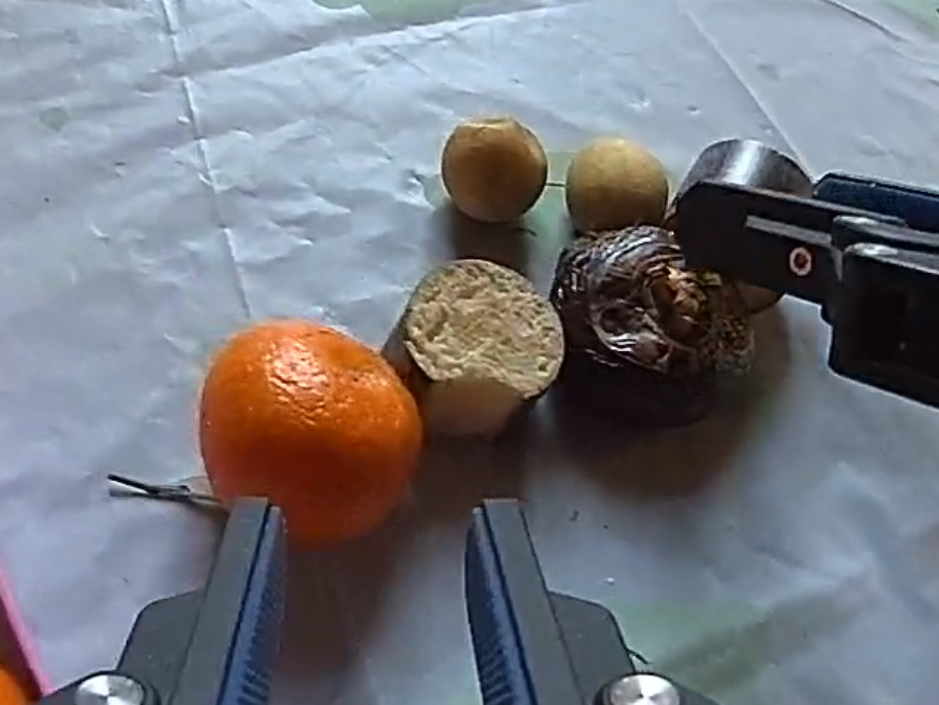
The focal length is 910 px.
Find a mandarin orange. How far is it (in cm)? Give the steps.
Pixel: (310, 431)
Opposite edges: (207, 375), (409, 487)
Size in the image = √((409 - 207)² + (487 - 375)²) = 231 px
Real size ≈ 3.9 cm
Distance = focal length × real size / size in the image = 910 × 3.9 / 231 = 15.4 cm
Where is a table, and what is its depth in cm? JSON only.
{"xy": [248, 22], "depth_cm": 25.1}
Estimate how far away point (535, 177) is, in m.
0.208
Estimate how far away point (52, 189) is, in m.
0.208
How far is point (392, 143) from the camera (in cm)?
23.0
